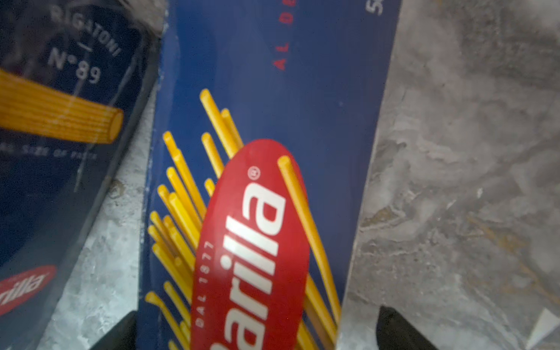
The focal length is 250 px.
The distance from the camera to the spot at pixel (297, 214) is 7 centimetres.
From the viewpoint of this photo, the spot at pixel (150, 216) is 7 centimetres away.
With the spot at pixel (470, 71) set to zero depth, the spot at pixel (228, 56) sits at -4 centimetres.
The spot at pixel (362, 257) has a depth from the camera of 11 centimetres.
